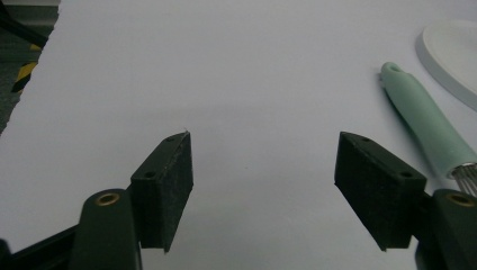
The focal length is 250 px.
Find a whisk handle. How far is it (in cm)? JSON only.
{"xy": [428, 120], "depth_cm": 17.5}
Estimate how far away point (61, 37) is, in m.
0.214
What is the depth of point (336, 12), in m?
0.310
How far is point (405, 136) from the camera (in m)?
0.192
